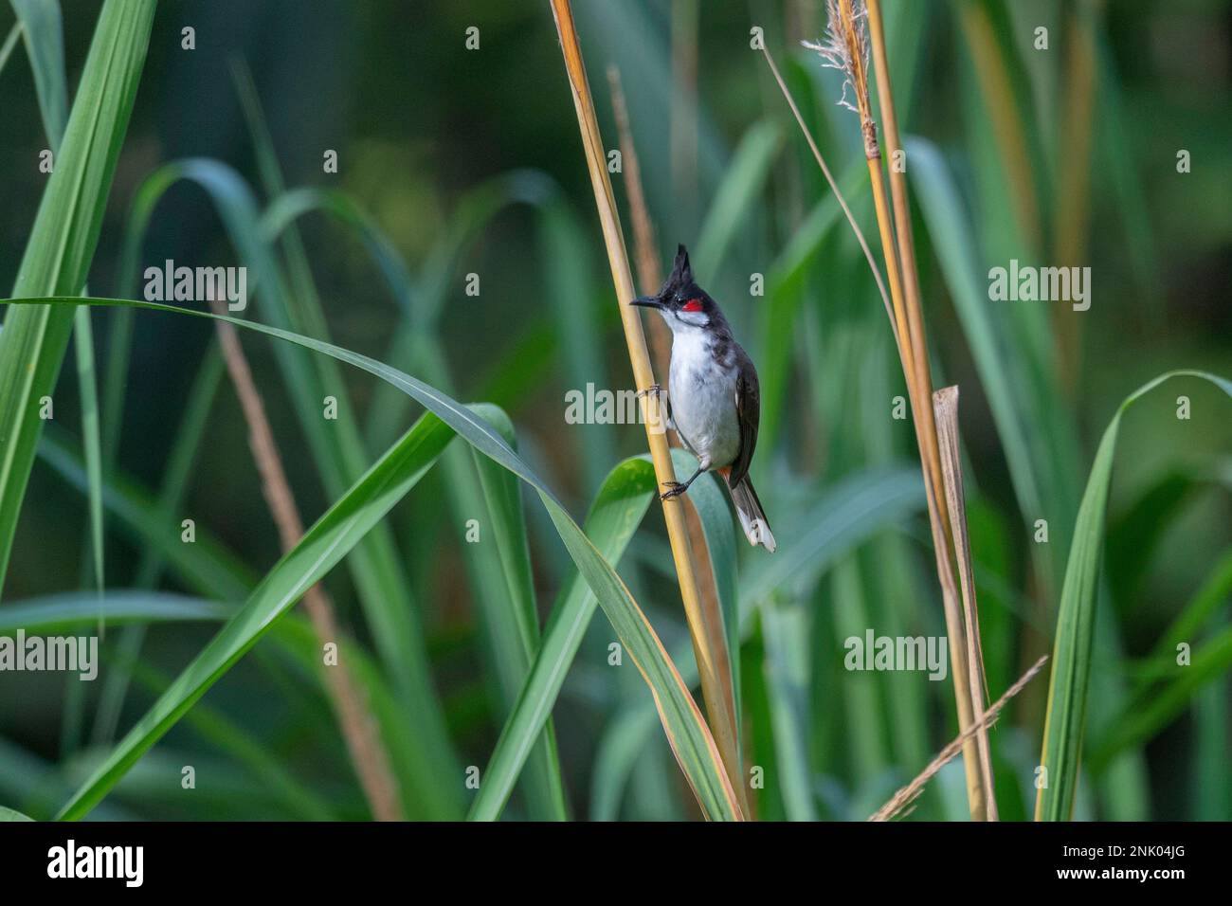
Operator: how wide would u say the bird at <711, 393> is
Use m. Tell me briefly.
Robot: Best guess: 0.064 metres.
Operator: Measure longest side of the bird at <711, 393>. Use m. Tell me briefly.
Robot: Looks like 0.211 metres.
Operator: How far does the bird at <711, 393> lie from the point of view of this shot (m)? Tell me briefly.
Robot: Around 1.040 metres.
